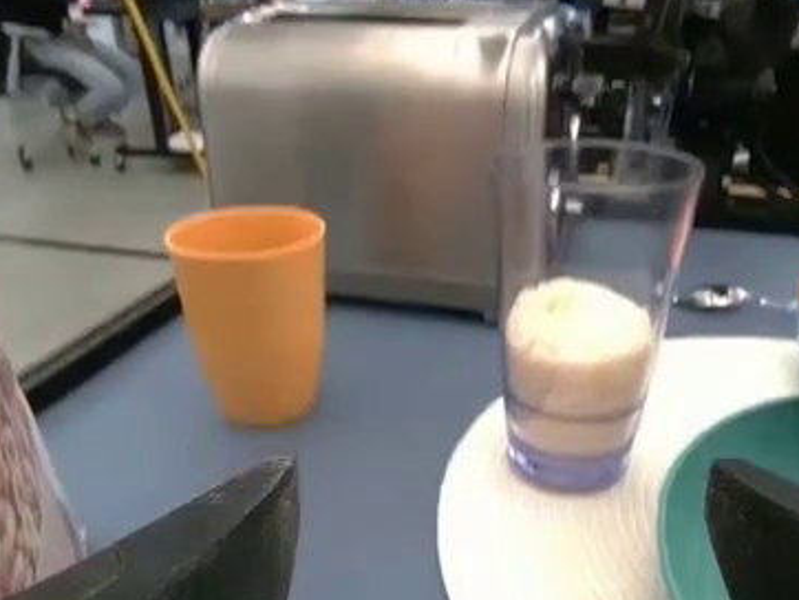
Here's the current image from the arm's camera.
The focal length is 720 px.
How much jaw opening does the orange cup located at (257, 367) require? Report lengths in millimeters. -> 69 millimeters
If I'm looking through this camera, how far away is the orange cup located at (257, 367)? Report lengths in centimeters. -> 36.7 centimeters
